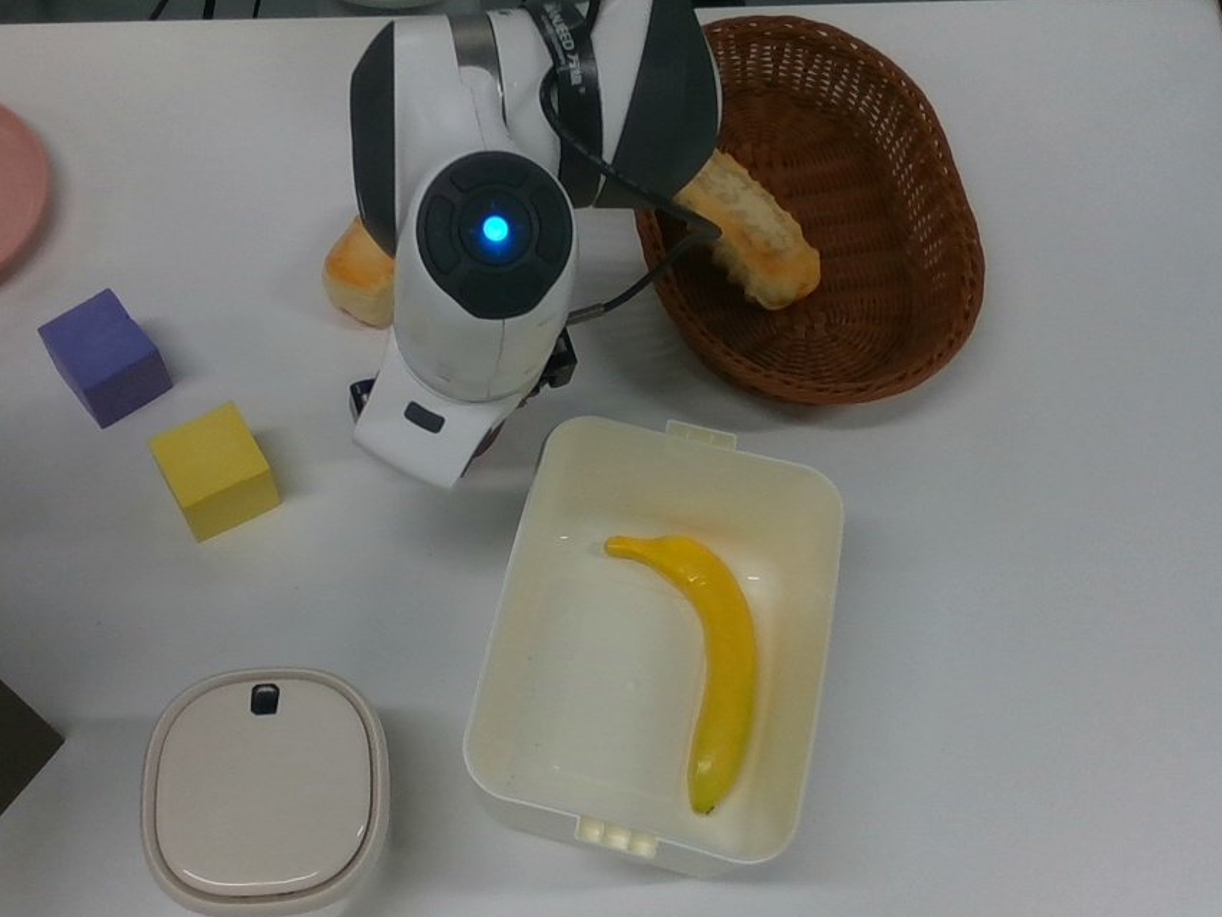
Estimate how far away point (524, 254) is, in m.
0.548
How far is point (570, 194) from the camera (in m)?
0.629
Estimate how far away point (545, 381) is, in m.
0.846
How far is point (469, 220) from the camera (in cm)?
54.6
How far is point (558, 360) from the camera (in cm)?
79.7
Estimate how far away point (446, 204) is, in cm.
54.5
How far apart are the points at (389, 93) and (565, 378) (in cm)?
28.0
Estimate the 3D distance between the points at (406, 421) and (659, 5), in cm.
24.2
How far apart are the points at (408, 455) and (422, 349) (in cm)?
8.5
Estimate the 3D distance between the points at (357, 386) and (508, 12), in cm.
25.7
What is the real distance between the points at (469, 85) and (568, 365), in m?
0.248
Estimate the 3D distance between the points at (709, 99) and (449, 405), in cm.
20.1
